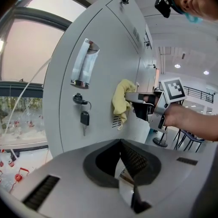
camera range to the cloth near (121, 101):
185 mm
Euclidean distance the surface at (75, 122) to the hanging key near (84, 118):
38 mm
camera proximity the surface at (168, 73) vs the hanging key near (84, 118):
The hanging key near (84, 118)
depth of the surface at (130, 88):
213 mm
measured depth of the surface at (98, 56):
134 mm
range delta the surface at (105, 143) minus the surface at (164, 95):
-30 mm
